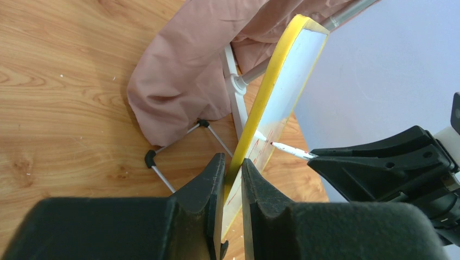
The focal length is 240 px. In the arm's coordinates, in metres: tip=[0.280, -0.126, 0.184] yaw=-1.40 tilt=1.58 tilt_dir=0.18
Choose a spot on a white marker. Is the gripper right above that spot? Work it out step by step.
White marker: at (296, 151)
Spot straight below the gripper: (233, 161)
Offset right in the image ≈ 0.121 m
Offset up in the image ≈ 0.081 m
Image right, in the arm's axes = (cos(yaw), sin(yaw)) = (cos(-1.40), sin(-1.40)) = (0.170, -0.985)
Image up, in the arm's axes = (-sin(yaw), cos(yaw)) = (0.985, 0.170)
Move = offset right × image right + offset up × image up = 0.121 × (0.170, -0.985) + 0.081 × (0.985, 0.170) = (0.100, -0.105) m
Goal = tip + move = (0.280, -0.126) + (0.100, -0.105) = (0.380, -0.231) m
Distance to move = √(0.100² + (-0.105)²) = 0.145 m
Lined up (within 0.02 m)? 0.145 ≥ 0.02, so no
